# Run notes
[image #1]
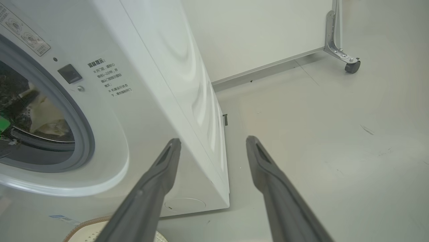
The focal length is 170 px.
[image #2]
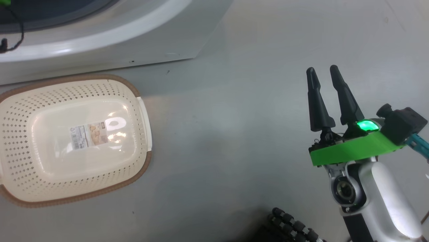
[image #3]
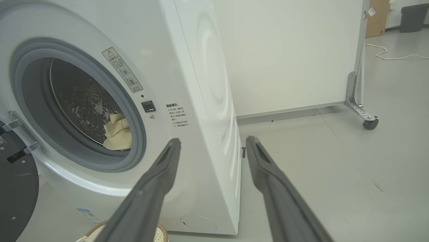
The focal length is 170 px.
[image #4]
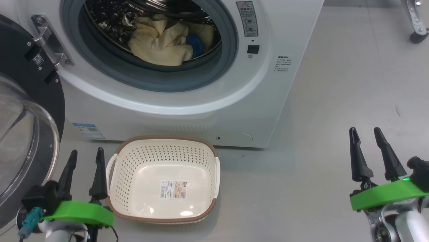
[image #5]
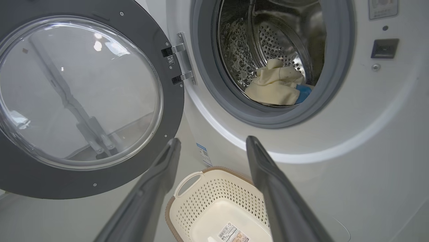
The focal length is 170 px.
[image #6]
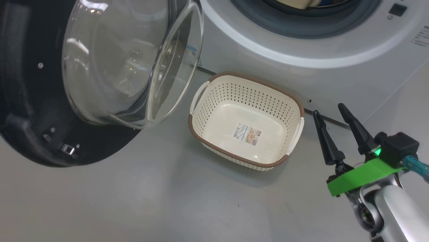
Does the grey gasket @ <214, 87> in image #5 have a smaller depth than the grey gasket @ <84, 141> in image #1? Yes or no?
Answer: no
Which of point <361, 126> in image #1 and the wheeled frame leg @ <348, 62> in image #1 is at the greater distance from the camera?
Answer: wheeled frame leg @ <348, 62> in image #1
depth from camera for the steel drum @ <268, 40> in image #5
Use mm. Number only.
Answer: 590
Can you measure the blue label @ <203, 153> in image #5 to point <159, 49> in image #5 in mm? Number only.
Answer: 446
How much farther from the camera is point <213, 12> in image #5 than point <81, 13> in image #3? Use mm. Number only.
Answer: 151
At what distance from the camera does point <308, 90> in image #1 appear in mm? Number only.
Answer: 761
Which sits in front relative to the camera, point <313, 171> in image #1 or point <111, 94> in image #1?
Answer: point <111, 94> in image #1
